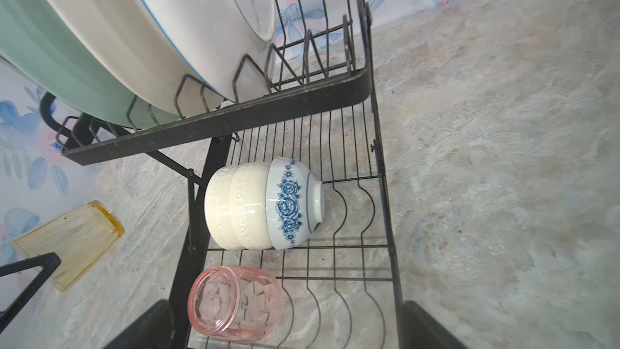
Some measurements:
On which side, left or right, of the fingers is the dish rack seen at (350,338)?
right

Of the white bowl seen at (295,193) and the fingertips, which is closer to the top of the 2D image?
the white bowl seen at (295,193)

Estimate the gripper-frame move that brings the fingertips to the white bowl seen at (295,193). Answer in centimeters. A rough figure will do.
1 centimeter to the right, 4 centimeters down and 17 centimeters forward

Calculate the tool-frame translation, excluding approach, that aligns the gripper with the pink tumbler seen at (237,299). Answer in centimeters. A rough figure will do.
5 centimeters to the left and 12 centimeters down

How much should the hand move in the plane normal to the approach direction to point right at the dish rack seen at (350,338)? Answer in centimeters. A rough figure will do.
8 centimeters to the right and 19 centimeters down

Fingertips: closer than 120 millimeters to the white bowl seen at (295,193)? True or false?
false

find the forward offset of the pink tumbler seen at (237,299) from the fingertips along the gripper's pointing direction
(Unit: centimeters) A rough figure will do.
10 centimeters

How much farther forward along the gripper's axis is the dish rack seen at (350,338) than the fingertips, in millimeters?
105 millimeters

